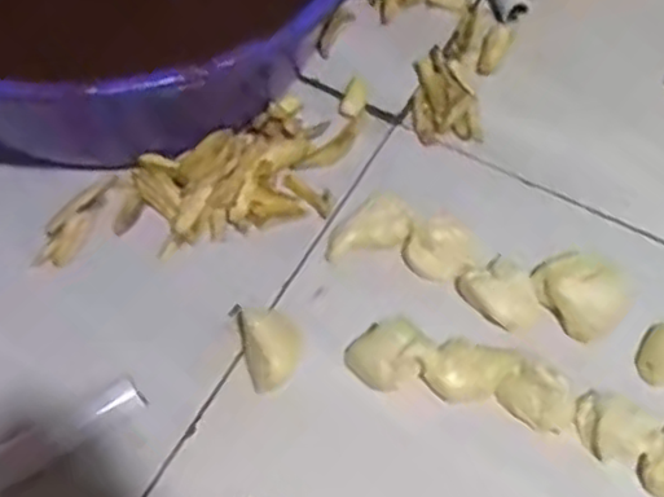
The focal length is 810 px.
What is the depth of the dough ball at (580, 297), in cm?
58.6
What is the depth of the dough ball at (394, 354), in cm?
55.4
